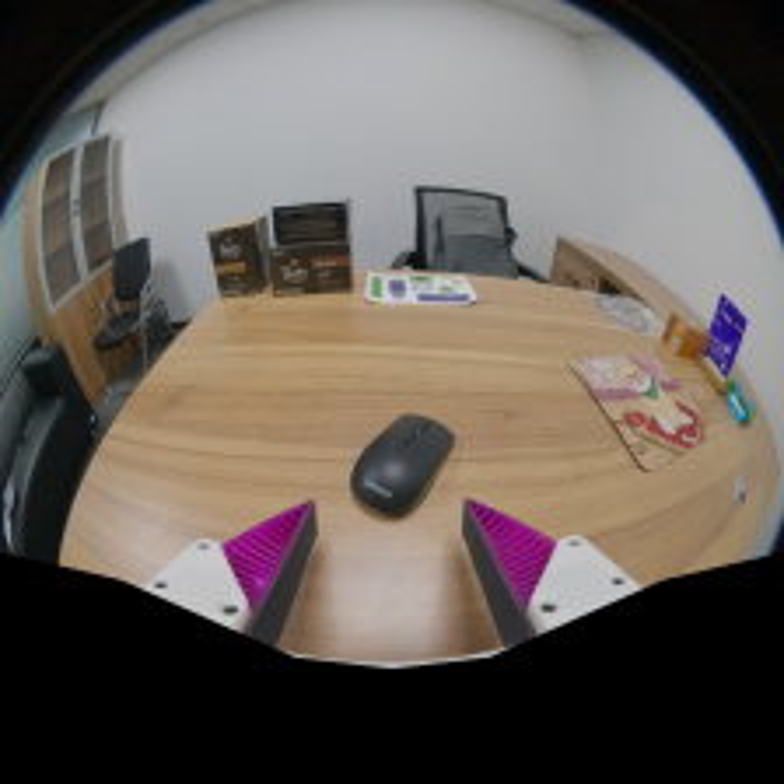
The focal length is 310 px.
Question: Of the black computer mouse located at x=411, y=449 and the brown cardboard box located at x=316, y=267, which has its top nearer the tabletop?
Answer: The black computer mouse.

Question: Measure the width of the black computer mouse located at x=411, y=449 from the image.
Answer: About 5.4 centimetres.

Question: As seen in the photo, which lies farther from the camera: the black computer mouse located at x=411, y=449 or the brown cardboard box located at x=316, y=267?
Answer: The brown cardboard box.

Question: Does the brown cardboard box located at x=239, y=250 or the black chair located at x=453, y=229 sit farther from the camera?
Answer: The black chair.

